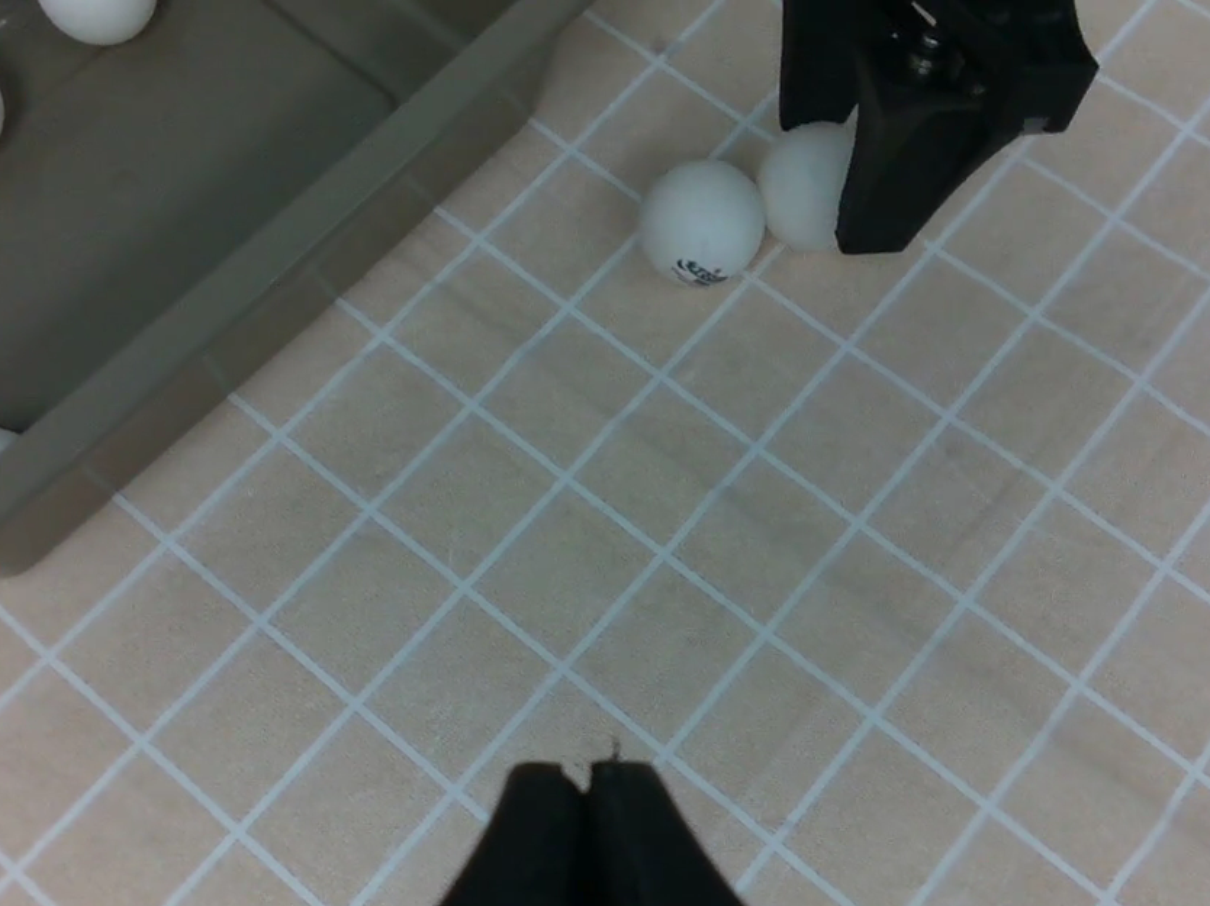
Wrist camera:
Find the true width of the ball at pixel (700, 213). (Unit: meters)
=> 0.038
